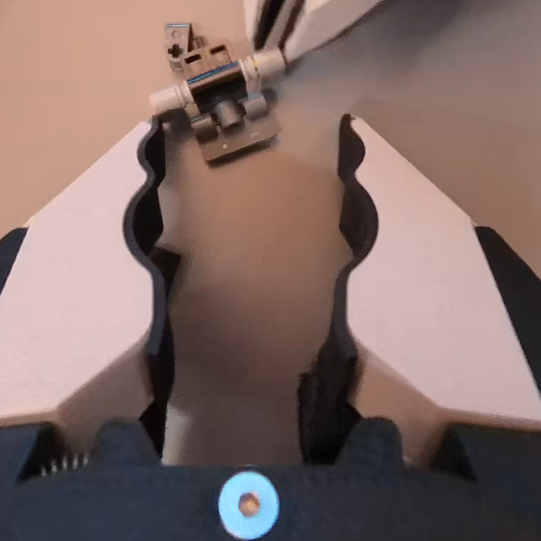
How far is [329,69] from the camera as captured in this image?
0.148 meters

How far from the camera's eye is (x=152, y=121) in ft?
0.404

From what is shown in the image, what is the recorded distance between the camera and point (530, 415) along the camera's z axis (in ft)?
0.222

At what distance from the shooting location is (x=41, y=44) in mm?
147

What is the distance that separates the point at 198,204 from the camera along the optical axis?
14.9 cm

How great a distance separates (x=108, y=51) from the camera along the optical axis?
0.483 feet

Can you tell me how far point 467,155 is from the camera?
5.87 inches

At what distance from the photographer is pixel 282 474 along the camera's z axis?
5.7cm
